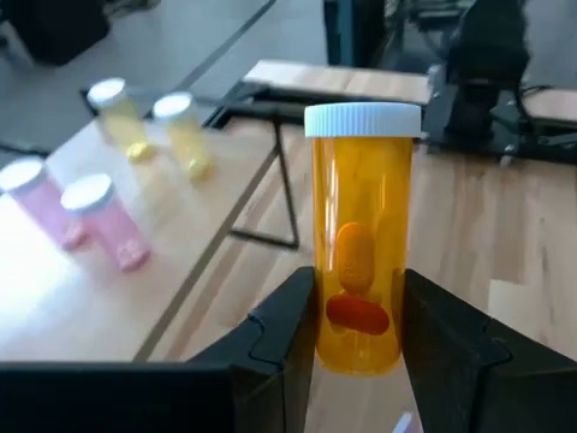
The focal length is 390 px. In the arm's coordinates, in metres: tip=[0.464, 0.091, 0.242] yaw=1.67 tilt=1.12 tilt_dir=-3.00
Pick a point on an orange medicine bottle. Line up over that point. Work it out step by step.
Orange medicine bottle: pixel (358, 235)
Going straight down, the gripper lands at: (363, 287)
Error right in the image: about 0.000 m
Error up in the image: about -0.003 m
Image right, in the arm's axes = (cos(yaw), sin(yaw)) = (cos(1.67), sin(1.67)) = (-0.099, 0.995)
Image up, in the arm's axes = (-sin(yaw), cos(yaw)) = (-0.995, -0.099)
Move = error right * image right + error up * image up = 0.000 * (-0.099, 0.995) + (-0.003) * (-0.995, -0.099) = (0.003, 0.000) m
New position = tip + move = (0.464, 0.091) + (0.003, 0.000) = (0.467, 0.091) m
Distance to move = sqrt(0.003^2 + 0.000^2) = 0.003 m
Lined up before moving (within 0.02 m)? 0.003 < 0.02, so yes
